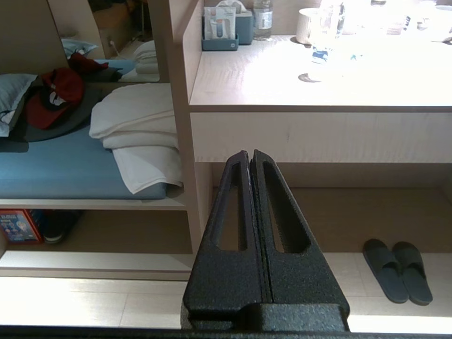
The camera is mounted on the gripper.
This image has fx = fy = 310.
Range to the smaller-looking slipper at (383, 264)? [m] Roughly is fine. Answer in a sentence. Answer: The distance from the camera to the smaller-looking slipper at (383, 264) is 1.17 m.
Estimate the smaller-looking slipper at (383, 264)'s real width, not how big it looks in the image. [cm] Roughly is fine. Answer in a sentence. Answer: The span of the smaller-looking slipper at (383, 264) from edge to edge is 10 cm.
